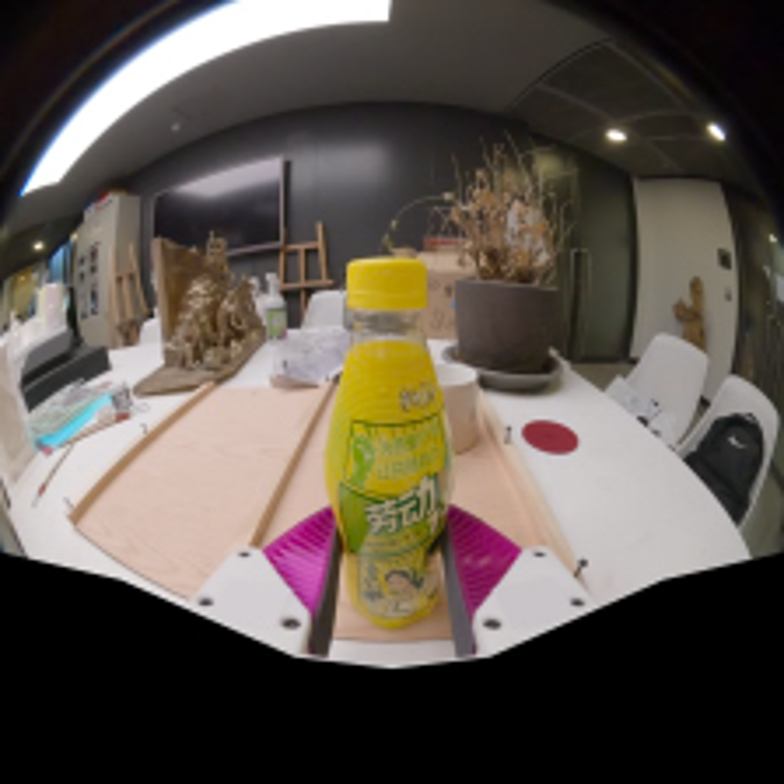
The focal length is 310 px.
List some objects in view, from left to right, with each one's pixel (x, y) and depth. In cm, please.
1. white chair: [152, 330], 153.4 cm
2. bronze sculpture: [211, 323], 72.0 cm
3. wall-mounted television: [243, 204], 208.1 cm
4. wooden board: [243, 467], 34.6 cm
5. clear pump bottle: [274, 309], 88.7 cm
6. wooden easel: [302, 285], 236.1 cm
7. white chair: [323, 309], 191.1 cm
8. beige cup: [460, 386], 34.8 cm
9. gray plant pot: [505, 327], 53.2 cm
10. red round coaster: [547, 435], 41.5 cm

